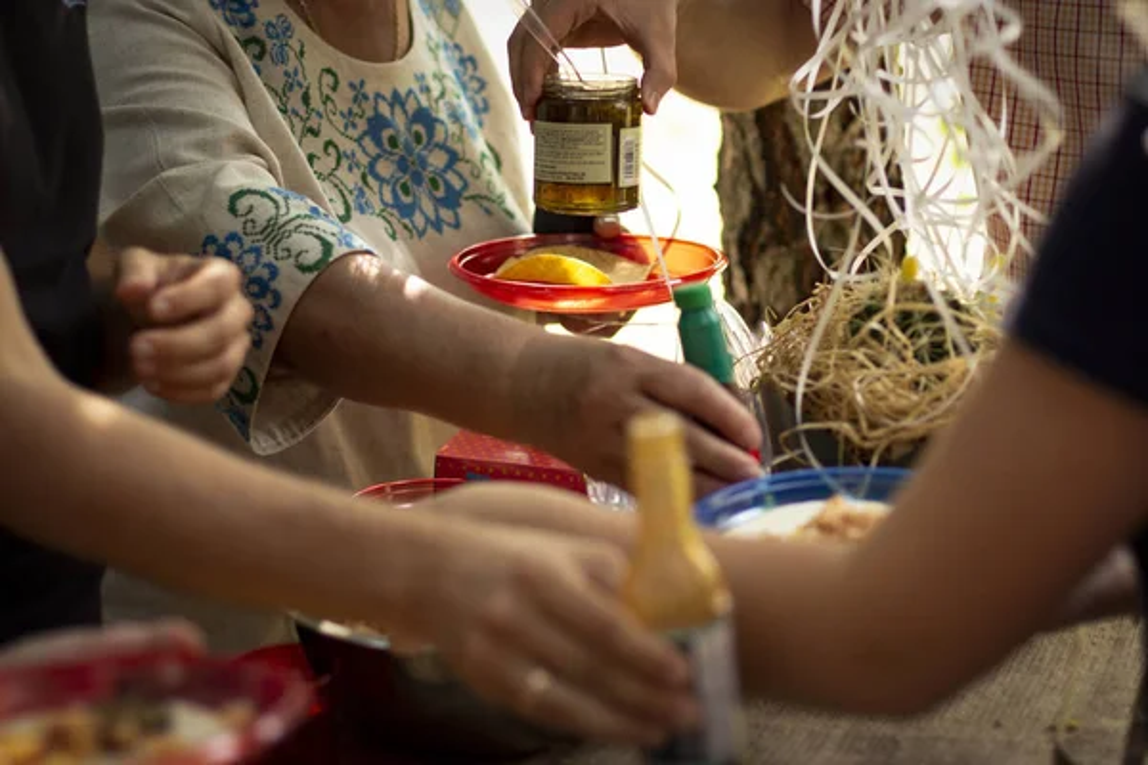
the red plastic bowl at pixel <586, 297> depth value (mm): 1602
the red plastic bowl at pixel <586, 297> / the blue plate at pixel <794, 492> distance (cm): 35.7
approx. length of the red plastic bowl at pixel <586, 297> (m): 0.202
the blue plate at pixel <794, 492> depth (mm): 1290
